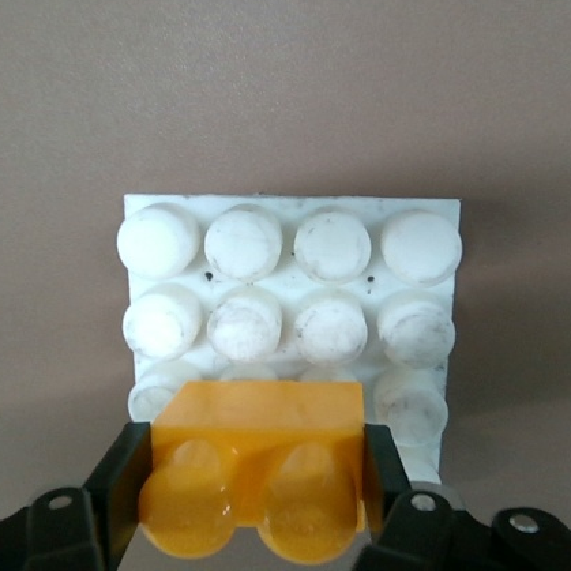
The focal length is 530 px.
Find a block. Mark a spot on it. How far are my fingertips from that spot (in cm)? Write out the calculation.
Where the fingertips would meet: pixel (257, 449), depth ~ 16.4 cm
Block: pixel (255, 464), depth ~ 14.2 cm
Ahead = object depth - fingertip depth = 14.2 - 16.4 = -2.2 cm
Right of the fingertips ~ 0.1 cm
Down from the fingertips ~ -0.5 cm
Straight-line distance = sqrt(ahead**2 + right**2 + down**2) = sqrt((-2.2)**2 + 0.1**2 + (-0.5)**2) = 2.3 cm
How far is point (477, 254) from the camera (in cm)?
20.6
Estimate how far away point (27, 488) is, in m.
0.24
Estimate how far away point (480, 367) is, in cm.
21.7
